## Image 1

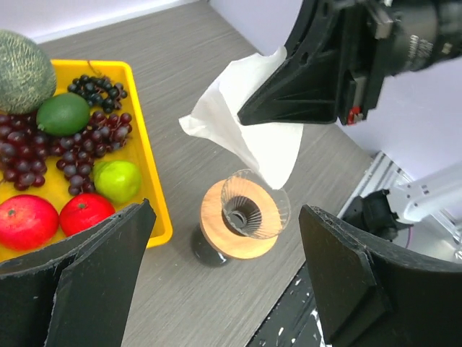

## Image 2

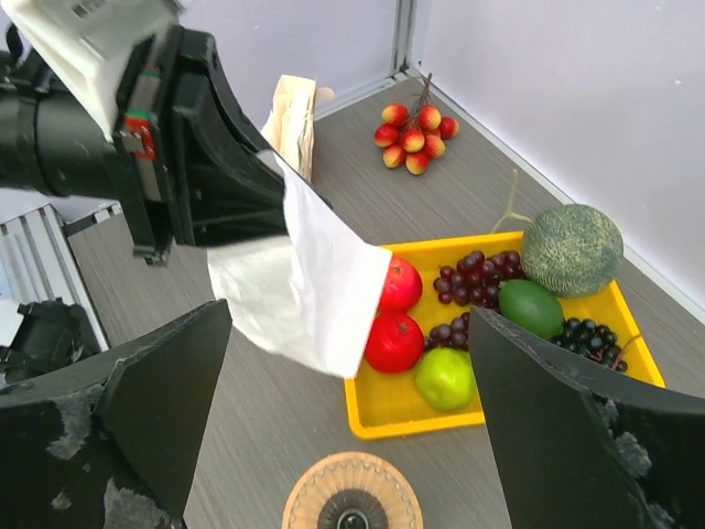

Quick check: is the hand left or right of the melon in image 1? right
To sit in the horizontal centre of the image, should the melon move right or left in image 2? left
